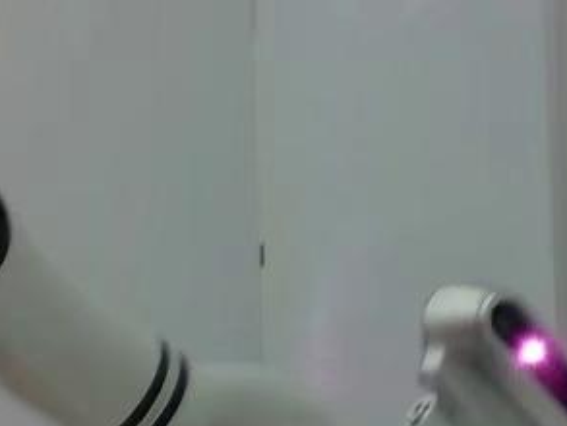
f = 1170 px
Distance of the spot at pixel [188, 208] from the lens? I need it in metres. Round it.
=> Approx. 1.51 metres.
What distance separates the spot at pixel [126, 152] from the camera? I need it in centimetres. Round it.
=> Approx. 151 centimetres.
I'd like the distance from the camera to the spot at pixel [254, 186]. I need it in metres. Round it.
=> Approx. 1.49 metres.
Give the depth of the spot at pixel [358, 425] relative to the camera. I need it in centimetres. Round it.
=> Approx. 144 centimetres.
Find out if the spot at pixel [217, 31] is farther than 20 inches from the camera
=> Yes.
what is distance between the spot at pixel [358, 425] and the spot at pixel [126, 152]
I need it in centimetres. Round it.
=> Approx. 45 centimetres.
